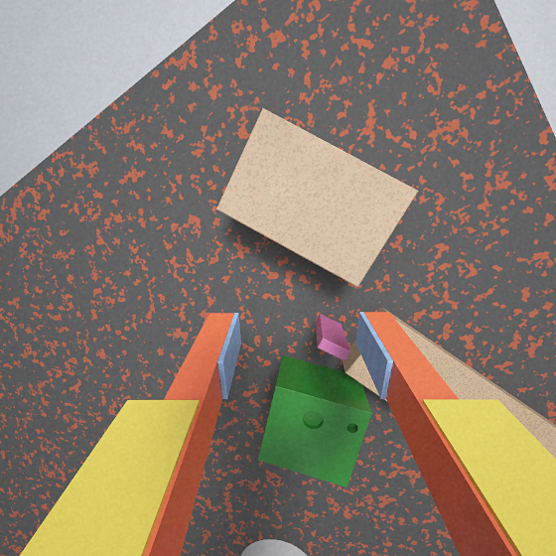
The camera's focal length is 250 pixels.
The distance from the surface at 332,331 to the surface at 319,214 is 9.1 cm.
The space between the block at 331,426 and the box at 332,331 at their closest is 3.7 cm.
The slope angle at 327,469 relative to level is 0°.
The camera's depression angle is 78°.
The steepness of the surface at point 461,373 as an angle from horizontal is 0°.
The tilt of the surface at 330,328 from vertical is 0°.
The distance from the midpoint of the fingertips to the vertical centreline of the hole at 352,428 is 10.3 cm.
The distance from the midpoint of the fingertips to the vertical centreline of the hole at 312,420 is 9.1 cm.
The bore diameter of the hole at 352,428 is 0.8 cm.
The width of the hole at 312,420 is 1.6 cm.
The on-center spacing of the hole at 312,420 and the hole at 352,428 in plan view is 3.0 cm.
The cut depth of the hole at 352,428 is 0.6 cm.
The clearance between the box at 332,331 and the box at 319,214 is 4.1 cm.
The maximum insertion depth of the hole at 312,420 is 0.4 cm.
